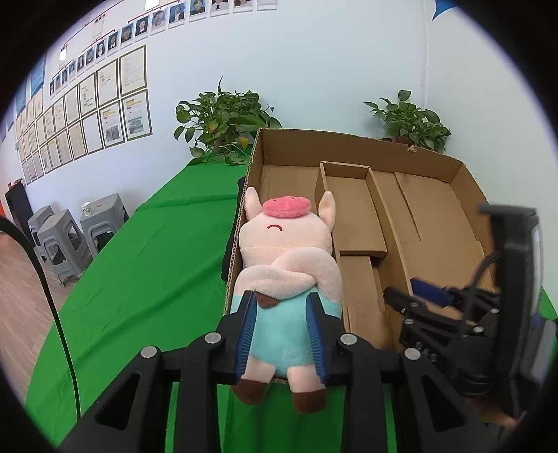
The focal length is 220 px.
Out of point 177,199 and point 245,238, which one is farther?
point 177,199

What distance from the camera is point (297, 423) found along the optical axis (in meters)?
0.160

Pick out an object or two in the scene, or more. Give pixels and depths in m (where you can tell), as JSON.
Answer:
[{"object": "wood floor", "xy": [21, 296]}, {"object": "plush pig", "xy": [286, 264], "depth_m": 0.164}, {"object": "paper cup", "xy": [86, 208]}, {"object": "pale blue wall", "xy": [314, 70], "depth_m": 0.844}]

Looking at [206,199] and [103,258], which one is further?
[206,199]

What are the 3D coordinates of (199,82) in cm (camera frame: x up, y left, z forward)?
(89.2, 45.8, 89.1)

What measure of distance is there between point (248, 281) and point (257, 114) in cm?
91.9

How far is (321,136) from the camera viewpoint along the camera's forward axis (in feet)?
1.105

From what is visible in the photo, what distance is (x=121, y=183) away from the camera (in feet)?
4.117

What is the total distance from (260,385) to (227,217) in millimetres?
373

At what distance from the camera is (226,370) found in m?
0.065

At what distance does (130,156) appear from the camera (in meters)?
1.141

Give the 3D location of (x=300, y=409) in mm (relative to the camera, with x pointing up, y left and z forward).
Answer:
(-123, -14, 120)

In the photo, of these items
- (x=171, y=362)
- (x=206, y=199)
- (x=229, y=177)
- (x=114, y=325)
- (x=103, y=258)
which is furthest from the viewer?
(x=229, y=177)

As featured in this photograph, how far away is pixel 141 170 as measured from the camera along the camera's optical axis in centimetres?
120.3

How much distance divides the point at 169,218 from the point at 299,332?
0.437 m

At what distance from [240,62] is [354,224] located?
3.719 feet

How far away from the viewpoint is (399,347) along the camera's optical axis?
0.171 m

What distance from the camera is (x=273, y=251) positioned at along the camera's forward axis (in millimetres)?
175
